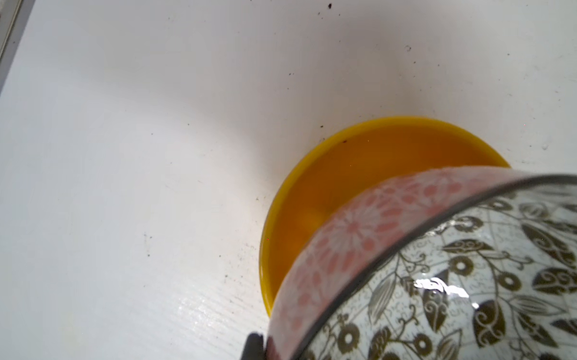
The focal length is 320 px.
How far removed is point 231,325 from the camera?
0.20 metres

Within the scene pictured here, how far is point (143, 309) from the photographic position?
19.4 cm

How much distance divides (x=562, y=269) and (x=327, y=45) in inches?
5.47

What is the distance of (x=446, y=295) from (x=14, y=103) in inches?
9.65

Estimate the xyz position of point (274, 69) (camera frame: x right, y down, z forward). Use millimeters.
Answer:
(-9, -60, 183)

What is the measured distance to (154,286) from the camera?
0.632 ft

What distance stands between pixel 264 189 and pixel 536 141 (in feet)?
0.51

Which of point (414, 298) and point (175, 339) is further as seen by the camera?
point (175, 339)

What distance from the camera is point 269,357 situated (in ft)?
0.26

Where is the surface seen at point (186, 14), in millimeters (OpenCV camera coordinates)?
(-59, -90, 179)

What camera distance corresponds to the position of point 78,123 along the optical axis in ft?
0.60

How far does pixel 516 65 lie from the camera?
0.609ft

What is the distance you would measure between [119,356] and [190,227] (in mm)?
87

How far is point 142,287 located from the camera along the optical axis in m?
0.19

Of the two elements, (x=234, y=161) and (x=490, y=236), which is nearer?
(x=490, y=236)

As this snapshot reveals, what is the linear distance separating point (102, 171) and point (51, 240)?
5.1cm

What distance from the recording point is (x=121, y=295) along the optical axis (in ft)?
0.63

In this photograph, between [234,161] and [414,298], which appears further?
[234,161]

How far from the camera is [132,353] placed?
7.72 inches

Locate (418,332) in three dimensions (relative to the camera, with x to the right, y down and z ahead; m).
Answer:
(0.051, 0.056, 0.134)

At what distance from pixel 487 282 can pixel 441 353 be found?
31mm
